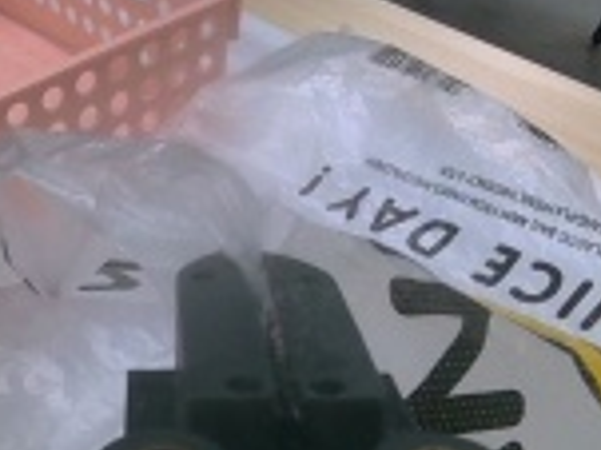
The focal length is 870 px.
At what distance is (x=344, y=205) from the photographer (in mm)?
301

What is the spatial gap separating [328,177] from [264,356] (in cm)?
22.3

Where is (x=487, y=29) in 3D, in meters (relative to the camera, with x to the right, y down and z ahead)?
(0.373, -0.397, 1.874)

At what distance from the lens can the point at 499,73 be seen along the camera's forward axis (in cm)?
49.0

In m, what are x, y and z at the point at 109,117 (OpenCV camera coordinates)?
(-0.074, -0.041, 0.330)

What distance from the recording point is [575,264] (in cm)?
28.2

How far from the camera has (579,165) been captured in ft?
1.015

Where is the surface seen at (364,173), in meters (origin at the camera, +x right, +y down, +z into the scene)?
(0.021, -0.018, 0.309)

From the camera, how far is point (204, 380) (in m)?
0.082

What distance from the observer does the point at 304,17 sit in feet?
1.703

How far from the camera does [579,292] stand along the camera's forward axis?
276 millimetres

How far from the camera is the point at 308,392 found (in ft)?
0.264

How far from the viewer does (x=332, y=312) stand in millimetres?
98

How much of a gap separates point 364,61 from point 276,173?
0.193ft
